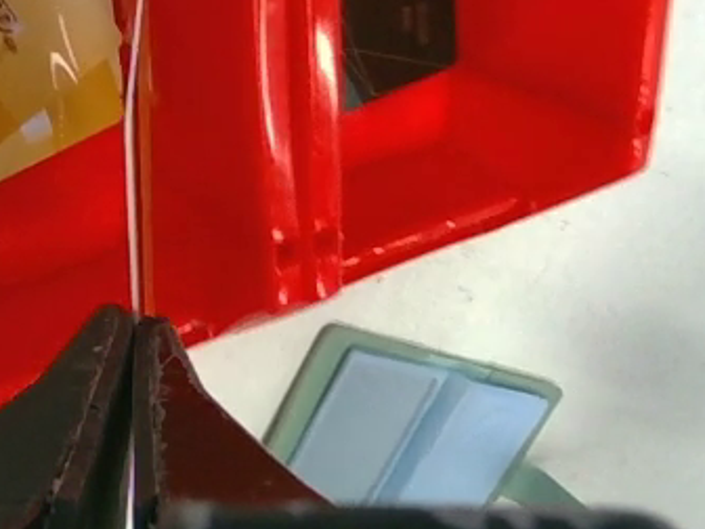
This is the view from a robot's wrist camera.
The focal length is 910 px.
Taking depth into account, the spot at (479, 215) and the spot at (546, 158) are 1.1 inches apart.
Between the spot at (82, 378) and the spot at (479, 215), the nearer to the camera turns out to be the spot at (82, 378).
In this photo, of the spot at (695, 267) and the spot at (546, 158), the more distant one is the spot at (695, 267).
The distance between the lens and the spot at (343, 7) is 11.2 inches.
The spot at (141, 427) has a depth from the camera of 3.7 inches.
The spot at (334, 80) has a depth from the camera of 8.0 inches.
